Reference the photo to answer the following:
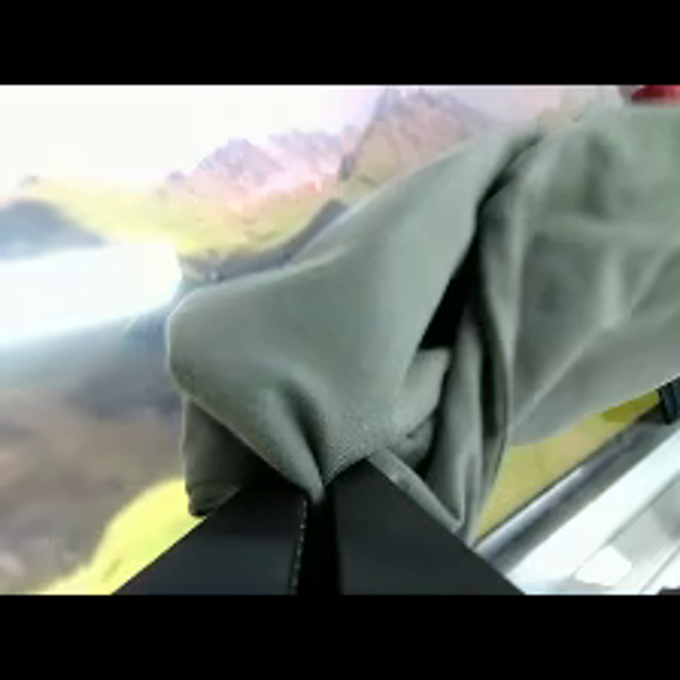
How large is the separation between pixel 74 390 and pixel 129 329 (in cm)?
5.0

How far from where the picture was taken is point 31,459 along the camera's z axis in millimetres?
371

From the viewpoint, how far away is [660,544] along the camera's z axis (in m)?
0.695

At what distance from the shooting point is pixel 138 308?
0.431m

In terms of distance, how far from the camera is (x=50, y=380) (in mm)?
386

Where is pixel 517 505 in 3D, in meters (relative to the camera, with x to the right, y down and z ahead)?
(0.168, 0.129, 0.611)

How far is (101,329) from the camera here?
1.354 ft

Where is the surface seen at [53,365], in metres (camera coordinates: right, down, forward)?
(-0.141, 0.008, 0.389)

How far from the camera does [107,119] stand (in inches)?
17.79

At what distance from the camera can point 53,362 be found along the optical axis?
0.390 m

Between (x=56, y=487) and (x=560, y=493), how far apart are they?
444mm

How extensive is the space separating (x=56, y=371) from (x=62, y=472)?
2.10 inches

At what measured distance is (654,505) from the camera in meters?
0.703

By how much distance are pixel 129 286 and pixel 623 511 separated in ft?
1.624

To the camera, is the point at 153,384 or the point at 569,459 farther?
the point at 569,459

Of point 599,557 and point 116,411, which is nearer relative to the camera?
point 116,411

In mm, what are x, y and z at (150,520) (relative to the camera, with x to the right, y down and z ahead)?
(-92, 94, 403)

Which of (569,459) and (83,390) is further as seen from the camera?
(569,459)

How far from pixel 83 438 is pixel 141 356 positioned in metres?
0.059

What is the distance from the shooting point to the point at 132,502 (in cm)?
40.0

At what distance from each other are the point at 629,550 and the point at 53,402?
0.530 m
